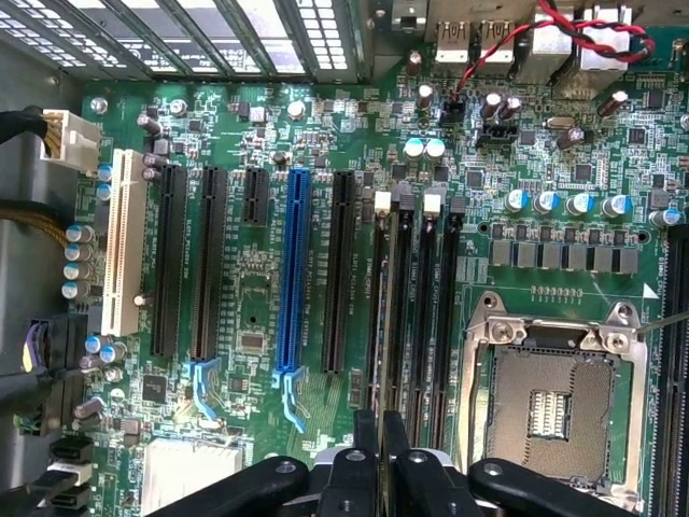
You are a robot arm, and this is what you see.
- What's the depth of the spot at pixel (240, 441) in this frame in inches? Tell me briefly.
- Approximately 7.9 inches.
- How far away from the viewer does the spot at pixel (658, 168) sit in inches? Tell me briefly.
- 7.1 inches.
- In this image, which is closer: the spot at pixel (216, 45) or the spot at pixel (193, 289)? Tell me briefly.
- I'd say the spot at pixel (216, 45).
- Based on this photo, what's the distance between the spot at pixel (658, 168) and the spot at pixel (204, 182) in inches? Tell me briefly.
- Roughly 7.9 inches.
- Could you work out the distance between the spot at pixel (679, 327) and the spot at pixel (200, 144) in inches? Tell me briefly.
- My estimate is 9.0 inches.
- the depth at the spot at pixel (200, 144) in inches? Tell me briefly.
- Depth: 8.1 inches.
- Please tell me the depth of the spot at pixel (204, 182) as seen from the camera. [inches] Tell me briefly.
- I'd say 7.7 inches.
